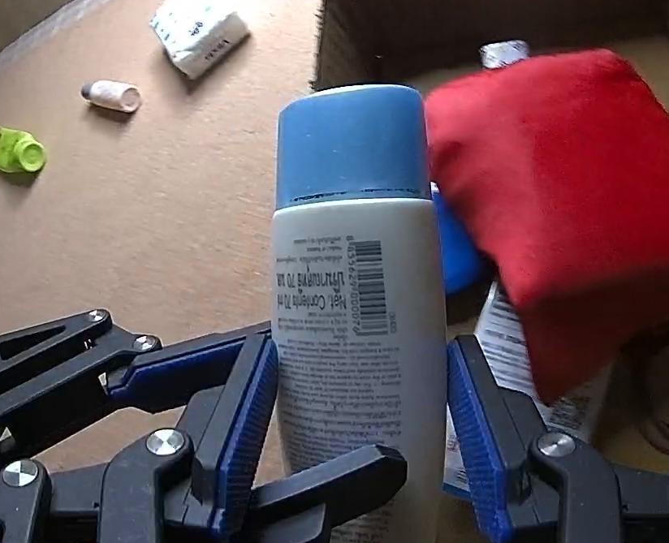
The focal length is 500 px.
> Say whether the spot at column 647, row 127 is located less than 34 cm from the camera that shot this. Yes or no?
yes
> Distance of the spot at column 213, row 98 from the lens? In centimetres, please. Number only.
30.6
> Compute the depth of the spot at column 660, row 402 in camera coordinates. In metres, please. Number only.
0.157
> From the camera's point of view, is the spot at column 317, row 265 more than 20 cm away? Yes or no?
no
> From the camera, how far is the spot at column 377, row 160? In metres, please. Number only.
0.113
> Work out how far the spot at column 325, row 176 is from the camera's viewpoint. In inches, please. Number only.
4.5
